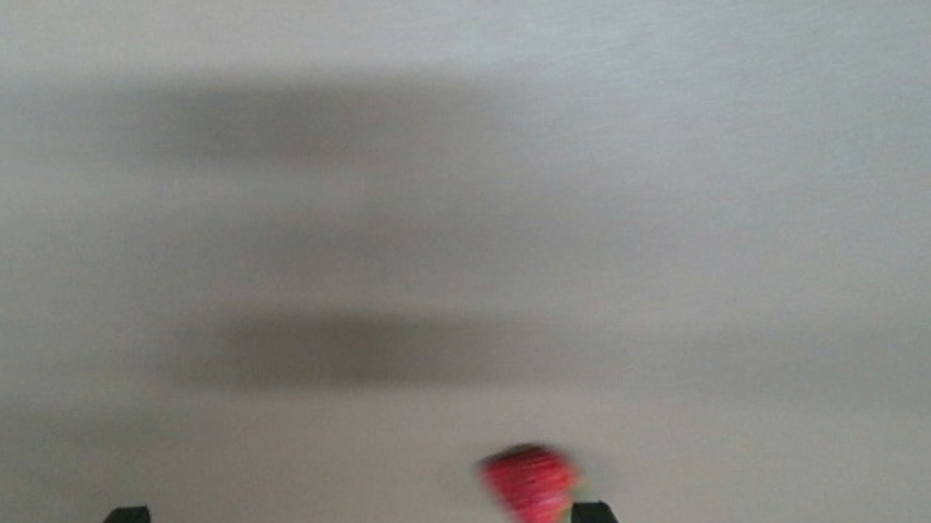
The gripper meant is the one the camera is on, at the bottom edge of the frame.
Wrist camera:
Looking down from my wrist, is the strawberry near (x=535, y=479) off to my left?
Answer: nope
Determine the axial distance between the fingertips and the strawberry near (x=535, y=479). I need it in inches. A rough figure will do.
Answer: 4 in
